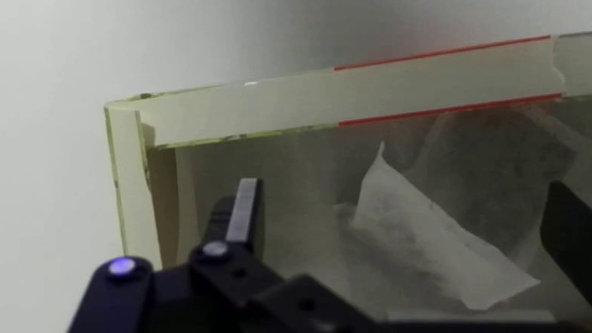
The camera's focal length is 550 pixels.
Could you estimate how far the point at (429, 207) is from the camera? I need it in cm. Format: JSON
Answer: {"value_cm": 24.2}
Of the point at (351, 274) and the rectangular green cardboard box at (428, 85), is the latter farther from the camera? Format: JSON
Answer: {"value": false}
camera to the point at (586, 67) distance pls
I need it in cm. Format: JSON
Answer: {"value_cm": 16.7}
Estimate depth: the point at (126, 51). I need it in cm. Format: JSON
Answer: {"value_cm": 34.0}
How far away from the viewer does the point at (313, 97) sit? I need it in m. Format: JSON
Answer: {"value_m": 0.187}
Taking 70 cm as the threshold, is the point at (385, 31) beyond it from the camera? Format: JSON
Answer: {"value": false}
